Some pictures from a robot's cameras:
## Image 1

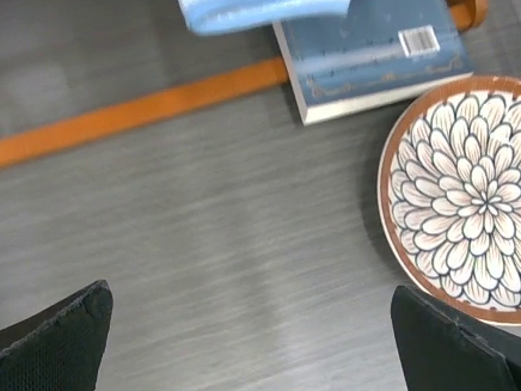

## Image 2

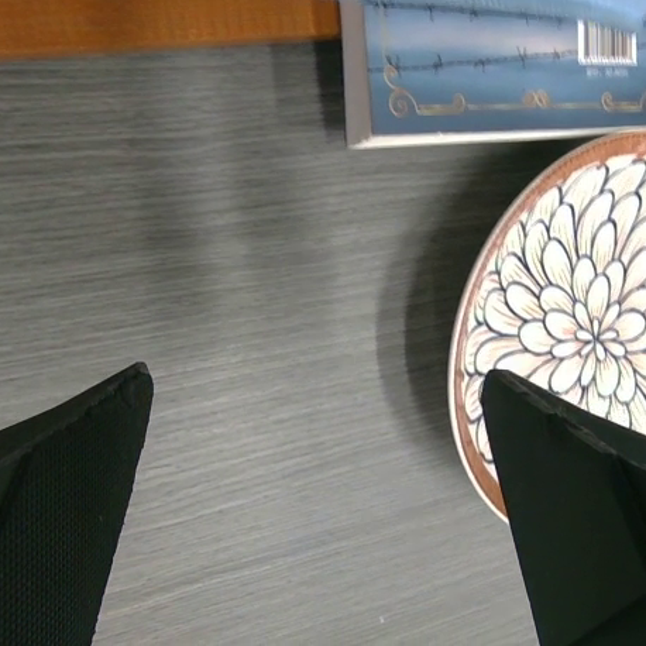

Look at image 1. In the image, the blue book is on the right.
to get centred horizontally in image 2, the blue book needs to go left.
